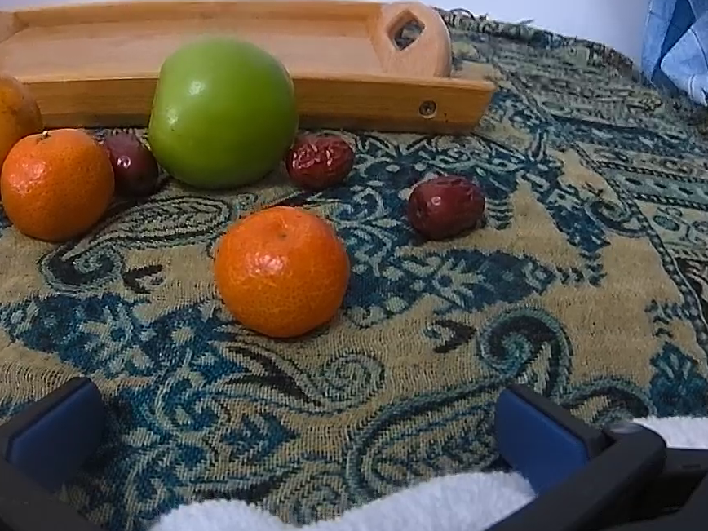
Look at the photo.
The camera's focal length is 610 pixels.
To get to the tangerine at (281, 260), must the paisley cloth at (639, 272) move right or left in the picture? Left.
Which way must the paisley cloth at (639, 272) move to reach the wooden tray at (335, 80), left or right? Left.
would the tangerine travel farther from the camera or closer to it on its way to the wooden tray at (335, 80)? Farther.
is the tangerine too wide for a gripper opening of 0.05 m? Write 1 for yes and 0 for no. 0
